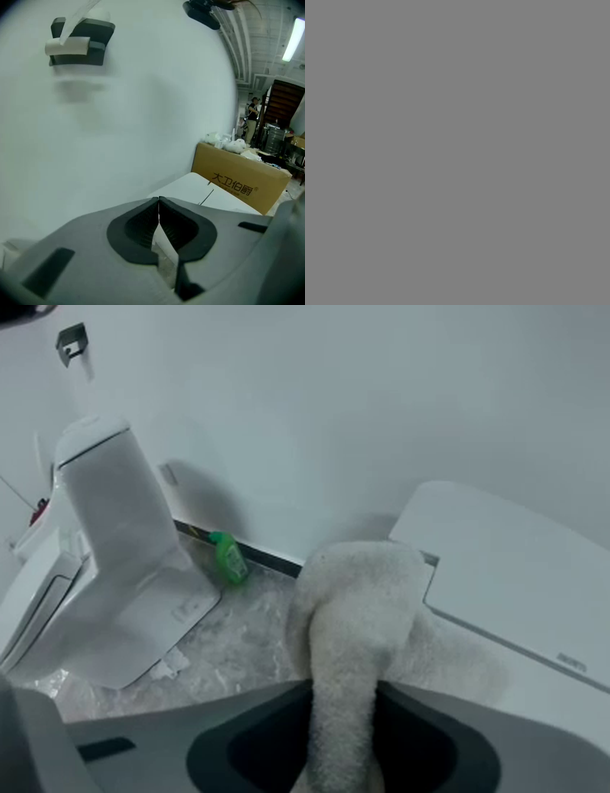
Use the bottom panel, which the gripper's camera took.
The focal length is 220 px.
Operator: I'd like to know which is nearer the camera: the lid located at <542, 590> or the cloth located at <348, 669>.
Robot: The cloth.
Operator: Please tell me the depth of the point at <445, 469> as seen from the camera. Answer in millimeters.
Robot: Approx. 303 millimeters.
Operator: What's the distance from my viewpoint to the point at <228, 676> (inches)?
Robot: Approx. 23.4 inches.
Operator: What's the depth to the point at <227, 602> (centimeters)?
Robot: Approx. 77.3 centimeters.
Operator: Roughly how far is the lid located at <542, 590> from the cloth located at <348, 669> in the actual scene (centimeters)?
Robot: Approx. 18.3 centimeters.
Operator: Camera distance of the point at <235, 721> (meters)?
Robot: Approx. 0.058 meters.
